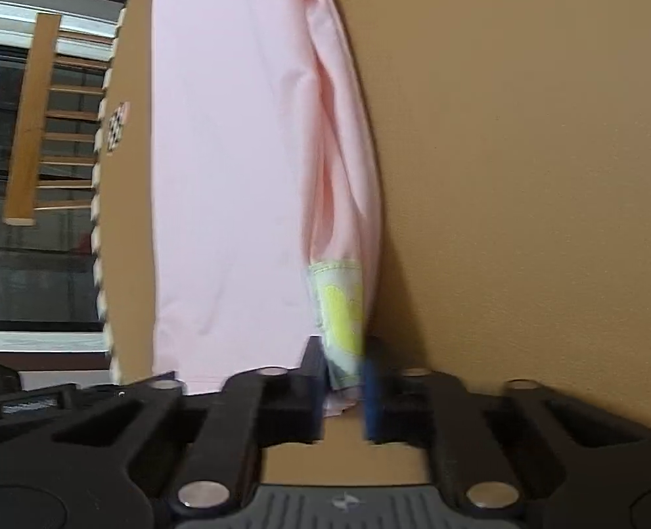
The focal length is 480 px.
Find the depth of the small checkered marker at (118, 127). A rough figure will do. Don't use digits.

Fifty-one centimetres.

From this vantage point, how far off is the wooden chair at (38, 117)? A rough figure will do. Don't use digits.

Eighty-five centimetres.

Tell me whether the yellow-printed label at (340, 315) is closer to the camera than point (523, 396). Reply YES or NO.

NO.

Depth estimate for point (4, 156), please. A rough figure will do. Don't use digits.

One hundred eighty-two centimetres.

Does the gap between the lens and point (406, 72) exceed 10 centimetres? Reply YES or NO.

YES.

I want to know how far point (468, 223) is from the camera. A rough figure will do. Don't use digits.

Fifteen centimetres.

